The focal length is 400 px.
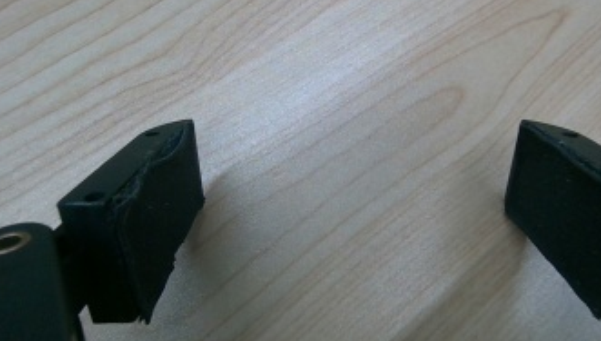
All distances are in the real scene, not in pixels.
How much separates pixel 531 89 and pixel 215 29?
0.098 meters

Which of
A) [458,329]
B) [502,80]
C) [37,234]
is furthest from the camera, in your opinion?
[502,80]

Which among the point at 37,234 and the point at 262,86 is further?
the point at 262,86

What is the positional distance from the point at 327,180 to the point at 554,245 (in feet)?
0.176

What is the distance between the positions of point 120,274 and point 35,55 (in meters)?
0.094

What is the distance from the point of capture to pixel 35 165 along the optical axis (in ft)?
0.364

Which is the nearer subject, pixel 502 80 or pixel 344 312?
pixel 344 312

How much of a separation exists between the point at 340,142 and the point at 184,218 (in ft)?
0.150

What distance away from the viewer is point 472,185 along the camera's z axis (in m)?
0.102

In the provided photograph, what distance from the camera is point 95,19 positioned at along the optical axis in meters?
0.129

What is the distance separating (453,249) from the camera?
9.6cm

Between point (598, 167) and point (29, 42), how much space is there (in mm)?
155

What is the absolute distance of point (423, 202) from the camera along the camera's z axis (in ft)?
0.331

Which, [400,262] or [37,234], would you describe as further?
[400,262]

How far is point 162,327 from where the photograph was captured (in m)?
0.094

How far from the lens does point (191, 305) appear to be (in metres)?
0.095

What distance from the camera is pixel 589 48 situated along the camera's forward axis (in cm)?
11.5

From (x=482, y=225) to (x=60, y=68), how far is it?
0.129 meters

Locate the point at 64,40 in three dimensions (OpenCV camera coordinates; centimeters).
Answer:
(-7.4, -4.1, 12.6)

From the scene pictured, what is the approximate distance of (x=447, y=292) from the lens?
3.64 inches

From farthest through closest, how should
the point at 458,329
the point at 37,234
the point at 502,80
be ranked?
the point at 502,80 > the point at 458,329 > the point at 37,234

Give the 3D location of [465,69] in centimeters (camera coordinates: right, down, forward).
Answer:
(5.0, -3.0, 11.5)

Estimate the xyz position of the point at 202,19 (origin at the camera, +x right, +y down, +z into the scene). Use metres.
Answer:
(-0.031, -0.049, 0.127)
